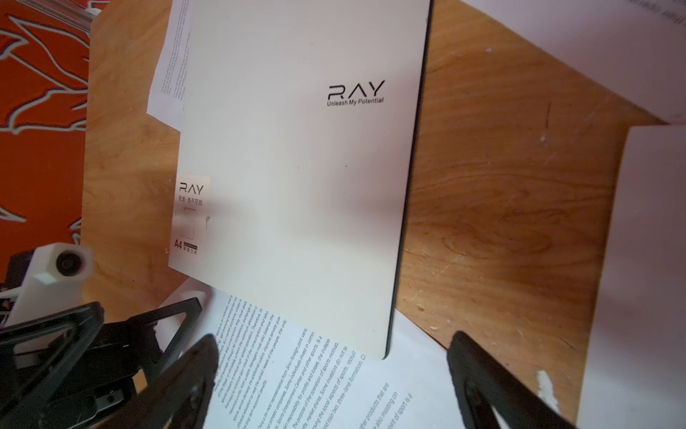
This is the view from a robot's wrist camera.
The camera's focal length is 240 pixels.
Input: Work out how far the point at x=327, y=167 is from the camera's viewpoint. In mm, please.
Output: 177mm, roughly.
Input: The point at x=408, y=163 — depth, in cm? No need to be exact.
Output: The camera is 15cm from the point at x=408, y=163.
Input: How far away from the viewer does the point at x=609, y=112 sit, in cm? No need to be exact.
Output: That's 10cm.
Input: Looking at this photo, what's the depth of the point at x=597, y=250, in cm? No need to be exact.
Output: It's roughly 10cm from the lens.
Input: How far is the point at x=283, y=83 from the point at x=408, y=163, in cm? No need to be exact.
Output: That's roughly 13cm.
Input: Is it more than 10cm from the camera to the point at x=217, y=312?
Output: Yes
